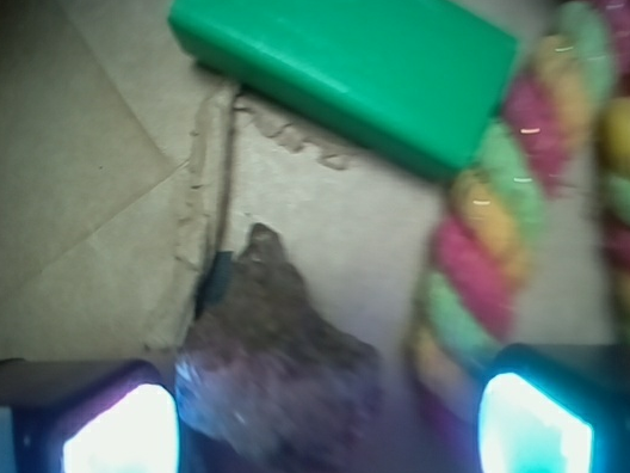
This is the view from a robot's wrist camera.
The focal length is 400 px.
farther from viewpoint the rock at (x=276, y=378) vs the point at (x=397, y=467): The point at (x=397, y=467)
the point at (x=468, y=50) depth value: 7 centimeters
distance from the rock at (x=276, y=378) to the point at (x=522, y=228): 5 centimeters
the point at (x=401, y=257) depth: 8 centimeters
